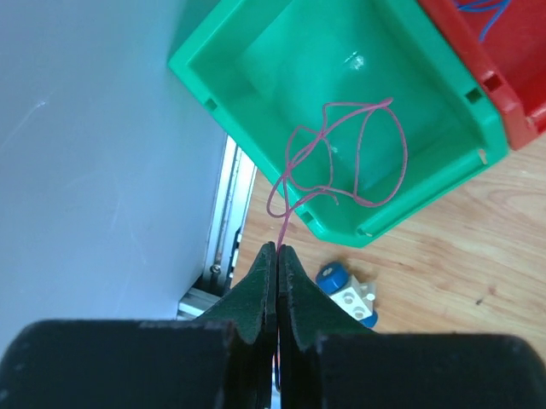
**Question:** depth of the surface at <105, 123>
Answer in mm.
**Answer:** About 177 mm

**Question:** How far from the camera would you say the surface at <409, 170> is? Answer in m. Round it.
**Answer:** About 0.26 m

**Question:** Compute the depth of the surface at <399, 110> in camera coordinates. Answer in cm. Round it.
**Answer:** About 27 cm

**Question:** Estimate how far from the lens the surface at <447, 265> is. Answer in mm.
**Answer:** About 301 mm

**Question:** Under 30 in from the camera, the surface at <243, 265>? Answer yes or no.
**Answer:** Yes

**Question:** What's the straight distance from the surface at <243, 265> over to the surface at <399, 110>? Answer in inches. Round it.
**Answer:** About 8 in

